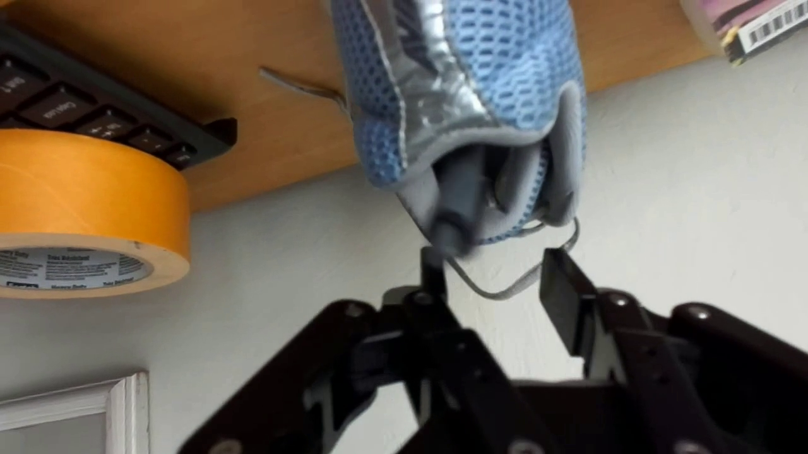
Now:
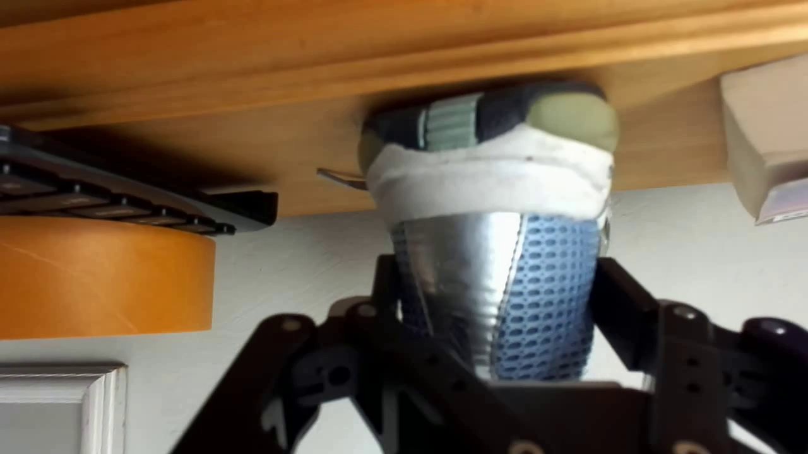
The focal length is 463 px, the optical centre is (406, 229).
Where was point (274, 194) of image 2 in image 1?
[232, 120]
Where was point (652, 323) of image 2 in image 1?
on the gripper
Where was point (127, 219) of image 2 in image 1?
[80, 128]
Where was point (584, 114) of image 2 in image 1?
out of view
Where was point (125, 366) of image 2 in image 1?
[146, 371]
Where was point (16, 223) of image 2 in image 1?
out of view
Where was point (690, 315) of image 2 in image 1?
on the gripper
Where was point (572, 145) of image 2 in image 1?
out of view
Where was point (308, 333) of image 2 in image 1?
on the gripper
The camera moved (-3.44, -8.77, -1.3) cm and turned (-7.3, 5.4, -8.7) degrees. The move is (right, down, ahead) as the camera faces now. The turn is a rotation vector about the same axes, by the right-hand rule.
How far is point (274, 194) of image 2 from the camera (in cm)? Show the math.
Match in image 1: (232, 120)
Lens distortion: small
Corrected for the turn = (232, 120) rotated by (7.3, -5.4, 8.7) degrees = (196, 18)
Shift in y = 18 - 194 = -176 px
Pixels from centre = 18 - 229 = -211 px
Depth = (focal length * move down - pixels from centre * move ahead) / shift = (463 * (-8.77) - (-211) * (-1.3)) / (-176) = (-4060.51 - 274.3) / (-176) = -4334.81 / (-176) = 24.6 cm
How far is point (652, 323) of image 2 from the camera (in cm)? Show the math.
Match in image 1: it moves with the camera, so can't triangulate
Depth by eye ≈ 12.4 cm
